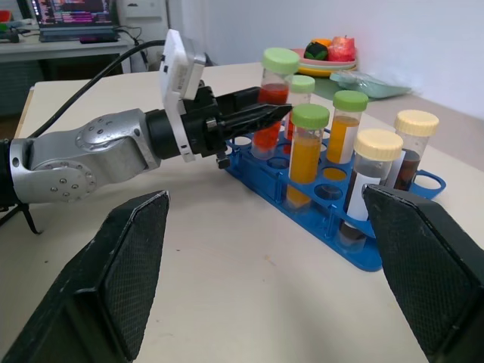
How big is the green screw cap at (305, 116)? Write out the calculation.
Real size ≈ 3.3 cm
Endpoints: (292, 116), (329, 116)
Size in the image = 329 - 292 = 37 px
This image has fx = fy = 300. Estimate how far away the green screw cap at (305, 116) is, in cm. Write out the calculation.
Distance from the camera = focal length · real size / size in the image = 300 · 3.3 / 37 = 26.8 cm
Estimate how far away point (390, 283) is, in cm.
8.3
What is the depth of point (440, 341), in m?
0.064
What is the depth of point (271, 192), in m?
0.338
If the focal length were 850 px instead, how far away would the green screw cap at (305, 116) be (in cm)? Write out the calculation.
Distance from the camera = focal length · real size / size in the image = 850 · 3.3 / 37 = 75.8 cm
